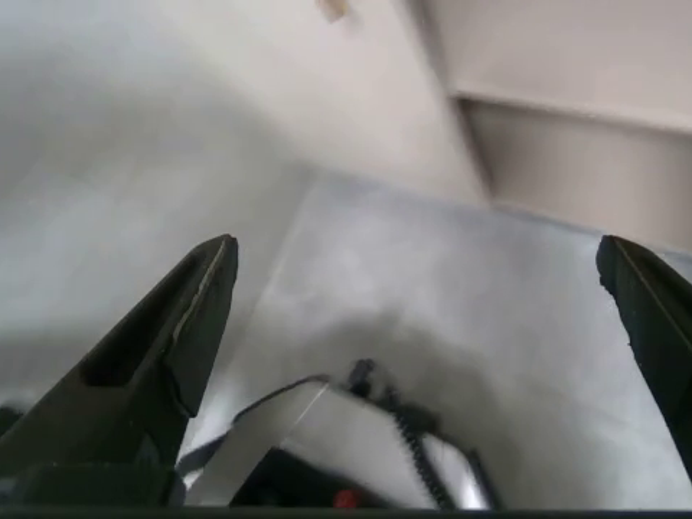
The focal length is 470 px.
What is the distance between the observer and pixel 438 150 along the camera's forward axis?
1.891 feet

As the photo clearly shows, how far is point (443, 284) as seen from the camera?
833 millimetres

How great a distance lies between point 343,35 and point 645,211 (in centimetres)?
46.4

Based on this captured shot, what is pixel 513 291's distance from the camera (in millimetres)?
773

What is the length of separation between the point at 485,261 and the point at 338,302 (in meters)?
0.289

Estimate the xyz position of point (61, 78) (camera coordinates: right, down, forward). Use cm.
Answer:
(-33.0, -21.1, 58.1)

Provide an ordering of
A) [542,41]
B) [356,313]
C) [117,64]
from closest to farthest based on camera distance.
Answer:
1. [542,41]
2. [117,64]
3. [356,313]

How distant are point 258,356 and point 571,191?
2.148 ft

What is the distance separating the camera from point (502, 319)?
0.769 metres

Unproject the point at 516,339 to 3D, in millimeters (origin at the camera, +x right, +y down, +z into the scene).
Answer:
(278, 130, 749)

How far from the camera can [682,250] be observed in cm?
57.4

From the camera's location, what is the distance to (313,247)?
0.978 meters

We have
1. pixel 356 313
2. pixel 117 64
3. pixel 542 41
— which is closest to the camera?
pixel 542 41

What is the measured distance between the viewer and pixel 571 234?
0.757 m

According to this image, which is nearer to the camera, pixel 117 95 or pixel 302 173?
pixel 117 95

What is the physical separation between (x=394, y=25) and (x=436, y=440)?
1.466ft

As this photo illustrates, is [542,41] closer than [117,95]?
Yes

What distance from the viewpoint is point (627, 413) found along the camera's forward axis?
648 mm

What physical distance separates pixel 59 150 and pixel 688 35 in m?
0.692

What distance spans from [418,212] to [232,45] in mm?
463

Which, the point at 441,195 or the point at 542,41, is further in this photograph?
the point at 441,195

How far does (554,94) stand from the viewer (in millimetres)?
426

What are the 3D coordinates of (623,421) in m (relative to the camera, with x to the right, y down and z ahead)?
(0.399, 0.234, 0.648)
